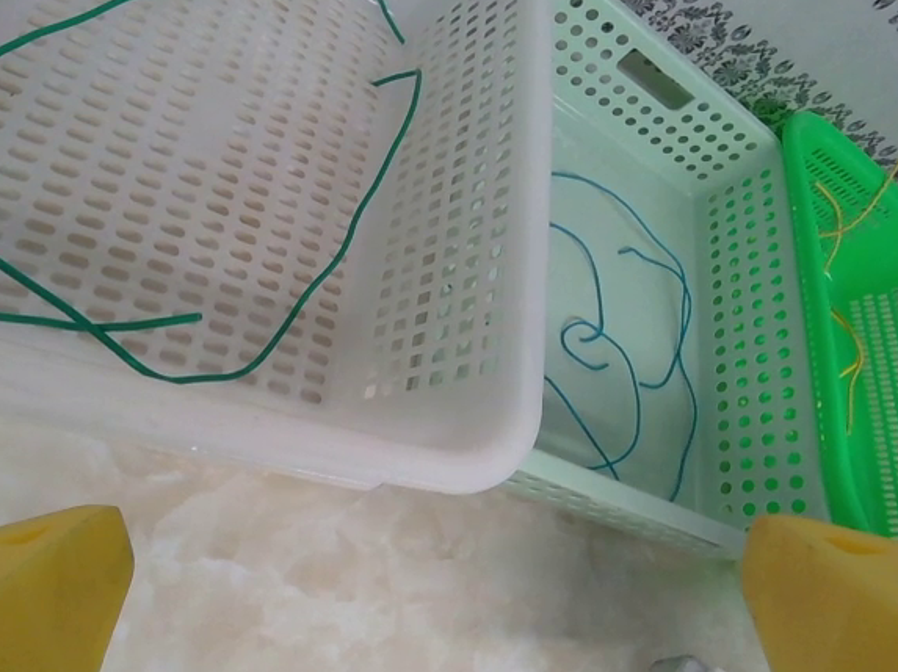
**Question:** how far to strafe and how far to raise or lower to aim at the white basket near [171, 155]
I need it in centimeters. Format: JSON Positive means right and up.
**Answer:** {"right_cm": -12.4, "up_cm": 1.4}

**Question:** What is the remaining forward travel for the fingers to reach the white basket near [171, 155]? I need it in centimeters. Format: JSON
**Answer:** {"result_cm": 22.2}

